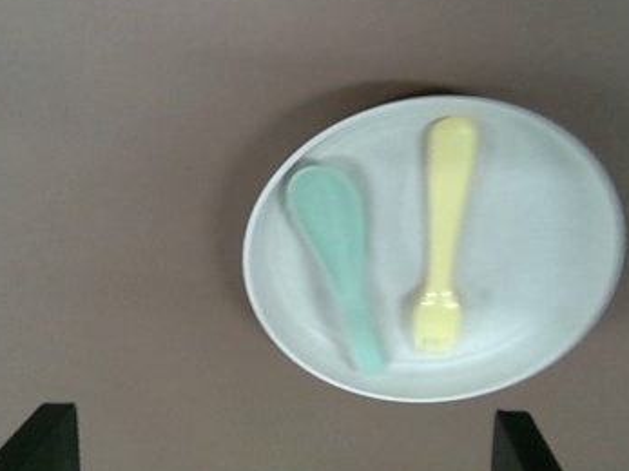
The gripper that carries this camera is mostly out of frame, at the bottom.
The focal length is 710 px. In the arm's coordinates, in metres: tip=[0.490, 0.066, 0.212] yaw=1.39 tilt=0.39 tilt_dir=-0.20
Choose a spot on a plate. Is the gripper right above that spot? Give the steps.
Plate: pixel (541, 247)
Where the gripper would land: (313, 109)
Gap right in the picture: about 0.126 m
Gap up in the picture: about -0.084 m
Picture right, in the arm's axes = (cos(yaw), sin(yaw)) = (cos(1.39), sin(1.39)) = (0.180, 0.984)
Picture up, in the arm's axes = (-sin(yaw), cos(yaw)) = (-0.984, 0.180)
Move = gap right * picture right + gap up * picture up = 0.126 * (0.180, 0.984) + (-0.084) * (-0.984, 0.180) = (0.105, 0.109) m
Target = tip + move = (0.490, 0.066) + (0.105, 0.109) = (0.595, 0.175) m
Distance to move = sqrt(0.105^2 + 0.109^2) = 0.151 m
Lined up (within 0.02 m)? 0.151 >= 0.02, so no
